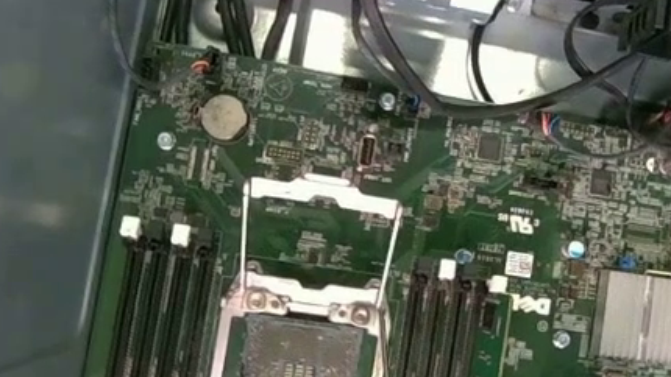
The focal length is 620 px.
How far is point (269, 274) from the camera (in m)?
0.278
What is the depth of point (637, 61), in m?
0.297
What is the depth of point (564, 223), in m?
0.302
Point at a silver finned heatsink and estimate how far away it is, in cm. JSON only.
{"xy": [645, 313], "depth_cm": 29.5}
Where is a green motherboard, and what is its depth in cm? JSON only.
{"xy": [479, 169], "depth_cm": 29.7}
